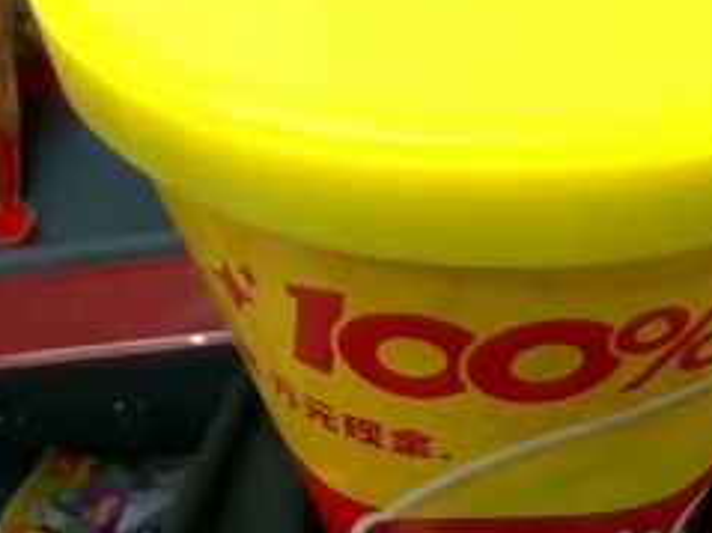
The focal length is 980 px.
Operator: How much distance lies between the spot at pixel (x=430, y=430) and the spot at pixel (x=13, y=528), point to point? Measure in centimeters.
Robot: Around 85 centimetres, point to point.
Operator: Tell me the distance from the viewpoint to the spot at pixel (x=180, y=275). Measure in centimeters.
Robot: 42 centimetres.
Operator: Identify whichever of the spot at pixel (x=135, y=287) and the spot at pixel (x=245, y=448) lies farther from the camera.
Robot: It's the spot at pixel (x=135, y=287).
Operator: Identify whichever of the spot at pixel (x=67, y=153) and the spot at pixel (x=430, y=430) lies farther from the camera.
Robot: That would be the spot at pixel (x=67, y=153).
